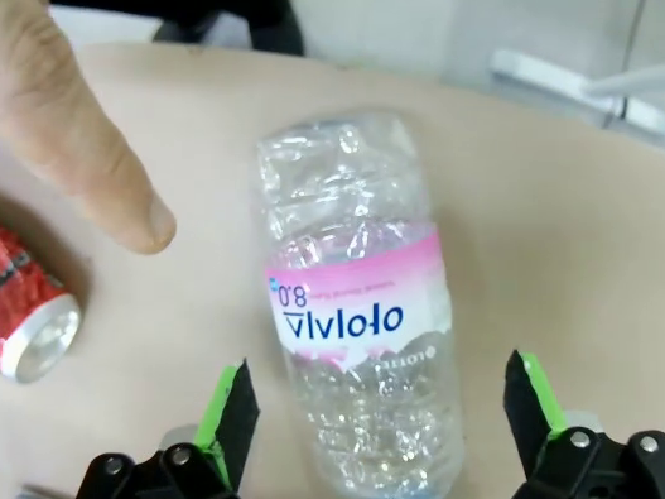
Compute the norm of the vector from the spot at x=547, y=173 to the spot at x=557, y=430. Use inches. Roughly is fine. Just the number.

4

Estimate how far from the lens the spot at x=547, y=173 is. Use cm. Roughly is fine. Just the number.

16

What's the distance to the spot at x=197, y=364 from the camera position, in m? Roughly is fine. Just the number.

0.19

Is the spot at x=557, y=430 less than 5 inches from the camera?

yes

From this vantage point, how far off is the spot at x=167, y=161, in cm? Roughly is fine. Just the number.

17

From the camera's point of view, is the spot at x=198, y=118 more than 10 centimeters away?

yes

